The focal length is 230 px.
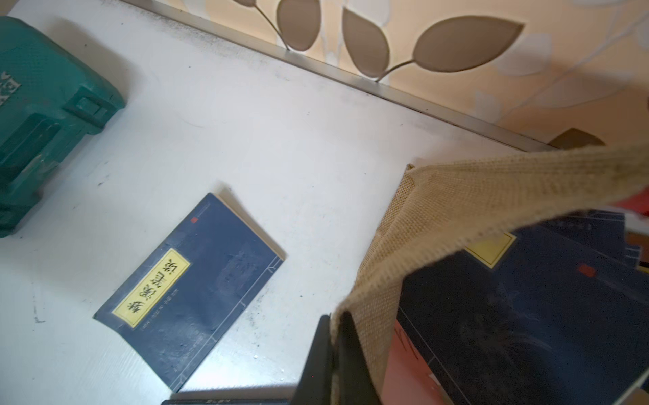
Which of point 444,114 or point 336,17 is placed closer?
point 336,17

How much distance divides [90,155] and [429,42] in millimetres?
507

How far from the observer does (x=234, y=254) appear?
0.296 meters

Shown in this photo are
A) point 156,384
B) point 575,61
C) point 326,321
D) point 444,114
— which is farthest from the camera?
point 444,114

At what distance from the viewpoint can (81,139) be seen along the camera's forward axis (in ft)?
1.116

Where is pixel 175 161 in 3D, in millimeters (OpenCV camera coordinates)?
(-232, -52, 340)

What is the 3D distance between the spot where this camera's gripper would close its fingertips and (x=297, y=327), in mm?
222

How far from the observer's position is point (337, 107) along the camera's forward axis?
1.168 feet

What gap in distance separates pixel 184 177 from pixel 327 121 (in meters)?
0.227

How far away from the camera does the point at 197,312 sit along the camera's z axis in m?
0.283

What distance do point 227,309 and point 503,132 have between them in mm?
455

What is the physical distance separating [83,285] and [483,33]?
572 mm

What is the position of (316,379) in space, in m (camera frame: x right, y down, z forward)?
(-0.004, 0.046, 0.062)

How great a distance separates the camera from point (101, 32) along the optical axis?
0.398 meters

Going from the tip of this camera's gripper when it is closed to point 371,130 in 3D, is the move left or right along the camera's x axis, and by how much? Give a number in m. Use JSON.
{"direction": "right", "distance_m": 0.064}

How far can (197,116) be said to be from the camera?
1.172ft

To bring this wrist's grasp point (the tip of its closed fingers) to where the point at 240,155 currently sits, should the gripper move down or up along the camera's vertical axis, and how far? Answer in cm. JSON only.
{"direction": "up", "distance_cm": 11.2}

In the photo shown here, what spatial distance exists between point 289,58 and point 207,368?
0.436 m

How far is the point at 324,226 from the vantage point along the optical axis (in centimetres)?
31.5

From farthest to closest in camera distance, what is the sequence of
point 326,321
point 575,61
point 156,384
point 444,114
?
point 444,114 → point 156,384 → point 575,61 → point 326,321

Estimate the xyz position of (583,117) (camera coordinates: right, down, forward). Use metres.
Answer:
(0.321, -0.095, 0.286)

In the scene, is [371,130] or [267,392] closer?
[267,392]

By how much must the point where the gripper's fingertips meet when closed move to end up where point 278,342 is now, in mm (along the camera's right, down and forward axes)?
(-65, 118, 190)

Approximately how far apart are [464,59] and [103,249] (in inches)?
20.92

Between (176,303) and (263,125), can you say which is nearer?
(176,303)

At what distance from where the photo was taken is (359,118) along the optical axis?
35.1 cm

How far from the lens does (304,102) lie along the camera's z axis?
14.17 inches
